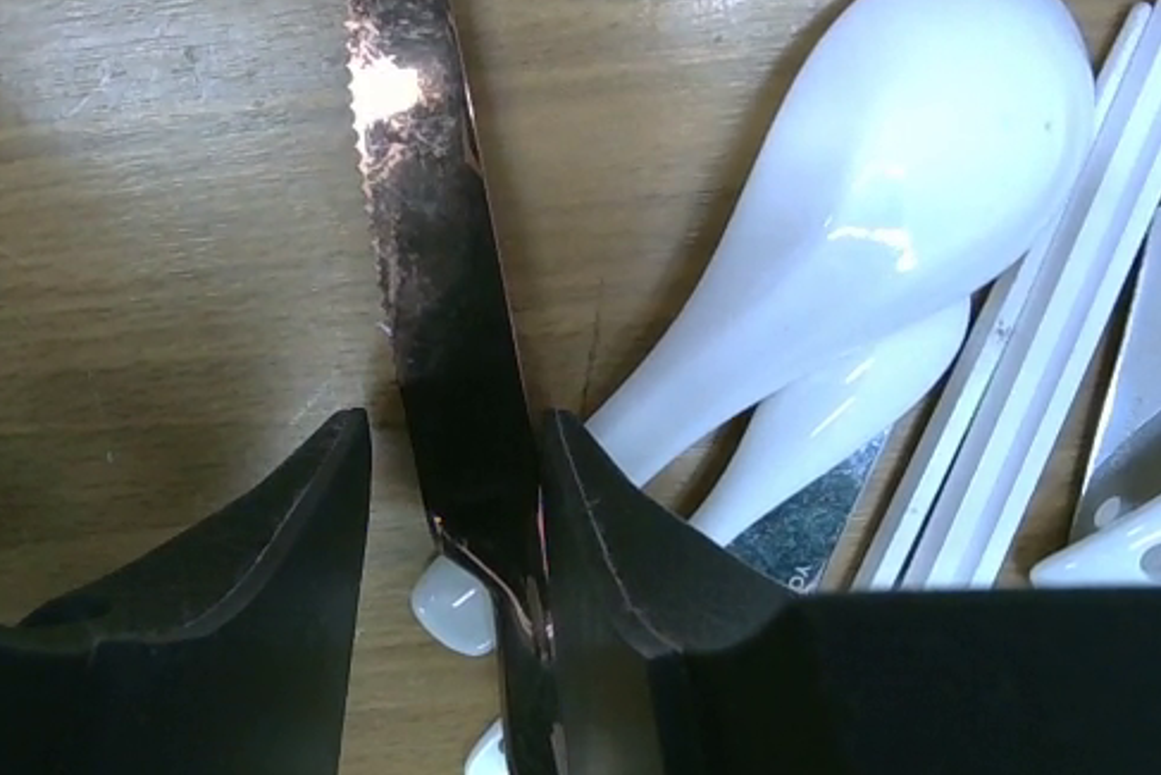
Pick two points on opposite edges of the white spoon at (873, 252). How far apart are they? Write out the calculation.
Physical size ≈ 3.5 cm
Opposite edges: (751, 179), (955, 302)
Size in the image = sqrt((955 - 751)^2 + (302 - 179)^2) = 238 px
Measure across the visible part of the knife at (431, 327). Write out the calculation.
Physical size ≈ 1.9 cm
Opposite edges: (389, 336), (508, 312)
Size in the image = sqrt((508 - 389)^2 + (336 - 312)^2) = 121 px
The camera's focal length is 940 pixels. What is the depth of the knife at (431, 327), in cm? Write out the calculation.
Distance = focal length * physical size / size in the image = 940 * 1.9 / 121 = 14.8 cm
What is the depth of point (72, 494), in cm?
16.7
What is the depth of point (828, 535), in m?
0.156
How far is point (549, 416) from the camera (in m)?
0.143
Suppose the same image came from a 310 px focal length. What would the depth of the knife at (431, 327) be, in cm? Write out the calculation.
Distance = focal length * physical size / size in the image = 310 * 1.9 / 121 = 4.9 cm
